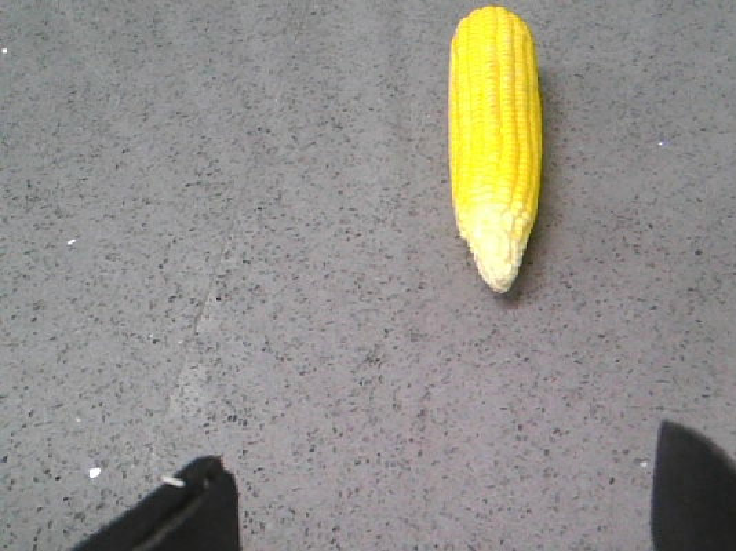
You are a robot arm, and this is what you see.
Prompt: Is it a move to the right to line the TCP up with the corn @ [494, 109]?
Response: Yes

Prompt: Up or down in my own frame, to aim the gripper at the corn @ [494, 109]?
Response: up

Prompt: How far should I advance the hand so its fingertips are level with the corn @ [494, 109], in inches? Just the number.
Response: 9.8

